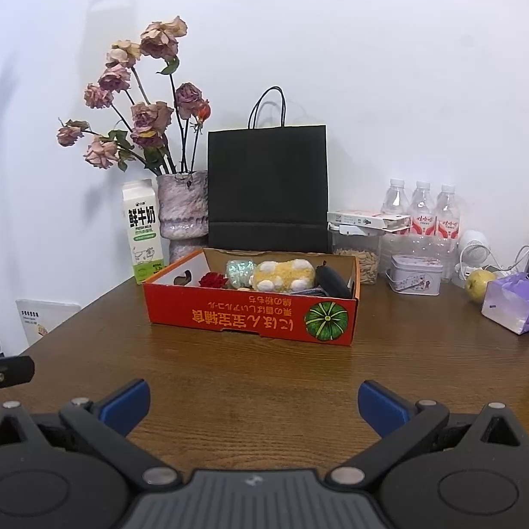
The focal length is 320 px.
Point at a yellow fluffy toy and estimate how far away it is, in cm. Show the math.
Location: (289, 276)
Opposite edges: (251, 278), (314, 274)
Apparent size = sqrt((314 - 251)**2 + (278 - 274)**2) = 63 px
True size ~ 10.0 cm
Depth = focal length * true size / apparent size = 320 * 10.0 / 63 = 50.8 cm
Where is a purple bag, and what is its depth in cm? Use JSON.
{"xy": [513, 301], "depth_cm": 42.3}
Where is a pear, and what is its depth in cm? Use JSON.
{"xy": [475, 284], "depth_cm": 52.0}
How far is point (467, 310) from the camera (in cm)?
51.8
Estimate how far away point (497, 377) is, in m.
0.331
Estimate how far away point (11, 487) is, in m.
0.040
